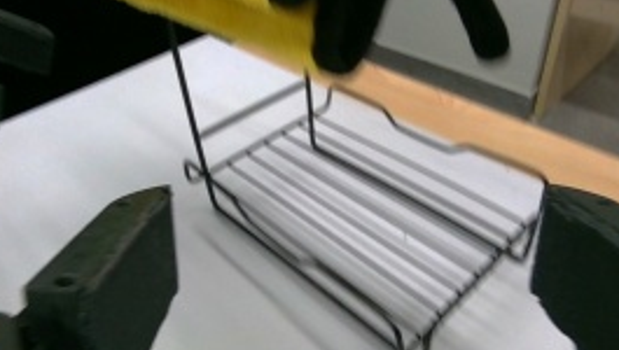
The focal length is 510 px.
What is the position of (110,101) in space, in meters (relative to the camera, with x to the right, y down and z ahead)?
(-0.209, -0.077, 0.534)

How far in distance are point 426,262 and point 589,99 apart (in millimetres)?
1542

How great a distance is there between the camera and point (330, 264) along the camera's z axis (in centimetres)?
33.9

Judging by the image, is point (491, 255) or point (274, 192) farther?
point (274, 192)

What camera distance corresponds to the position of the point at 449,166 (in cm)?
41.2

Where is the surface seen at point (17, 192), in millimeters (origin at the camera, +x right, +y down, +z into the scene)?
(-244, 15, 422)

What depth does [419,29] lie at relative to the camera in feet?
5.550

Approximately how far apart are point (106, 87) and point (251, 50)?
16.9 cm

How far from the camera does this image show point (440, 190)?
390mm

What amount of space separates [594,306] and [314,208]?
0.304 metres

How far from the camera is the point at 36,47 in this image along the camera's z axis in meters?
0.263

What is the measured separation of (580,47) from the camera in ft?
5.068

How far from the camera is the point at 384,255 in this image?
1.122 feet

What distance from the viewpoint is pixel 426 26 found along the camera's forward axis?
1.664 m

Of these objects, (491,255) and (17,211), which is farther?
(17,211)

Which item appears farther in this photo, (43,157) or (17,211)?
(43,157)

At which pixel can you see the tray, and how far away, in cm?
(365, 229), 36.1 cm

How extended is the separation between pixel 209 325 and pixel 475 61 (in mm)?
1481
